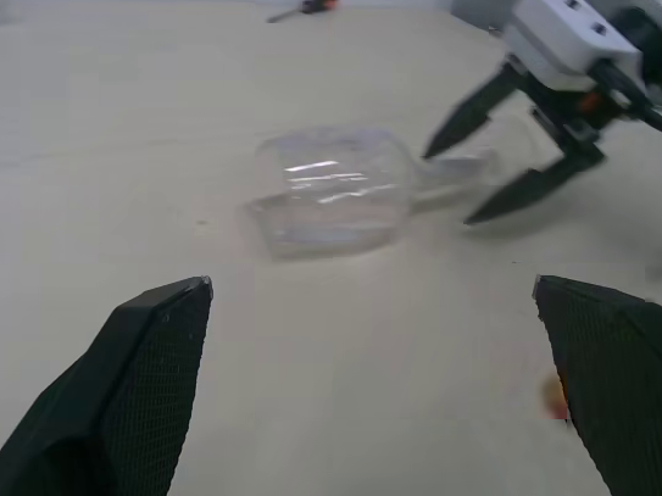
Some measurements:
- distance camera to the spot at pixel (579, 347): 8.6 centimeters.
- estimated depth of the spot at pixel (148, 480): 6.9 centimeters.
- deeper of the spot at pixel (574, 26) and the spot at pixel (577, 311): The spot at pixel (574, 26).
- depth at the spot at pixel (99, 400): 6.0 centimeters.
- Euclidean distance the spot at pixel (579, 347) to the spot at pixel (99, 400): 7.8 centimeters.
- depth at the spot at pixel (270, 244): 30.2 centimeters.
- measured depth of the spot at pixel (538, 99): 28.4 centimeters.
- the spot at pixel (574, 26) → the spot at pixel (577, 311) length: 19.9 centimeters.
